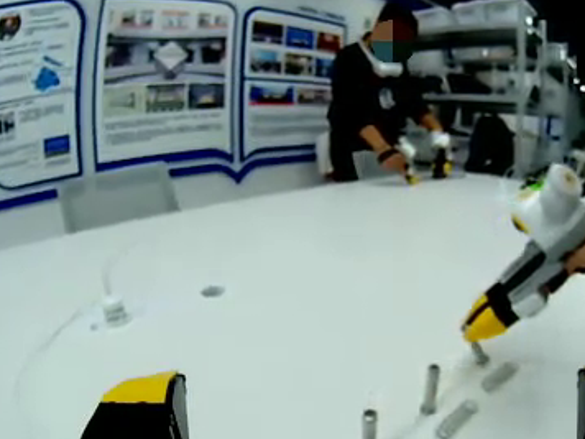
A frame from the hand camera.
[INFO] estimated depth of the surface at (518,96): 176 cm
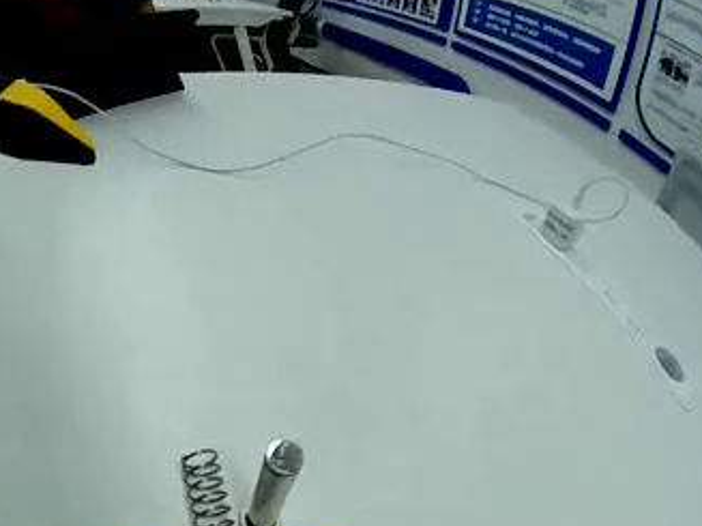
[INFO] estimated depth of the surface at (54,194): 31 cm
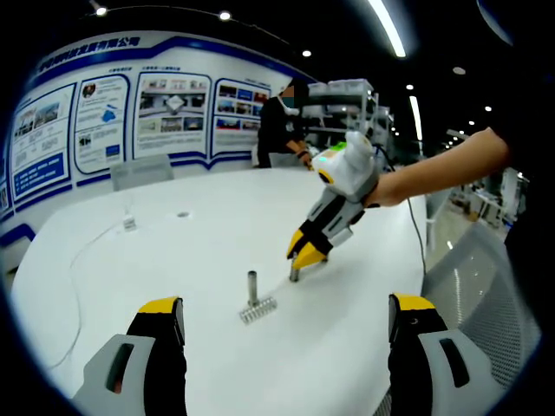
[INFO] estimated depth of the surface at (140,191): 71 cm
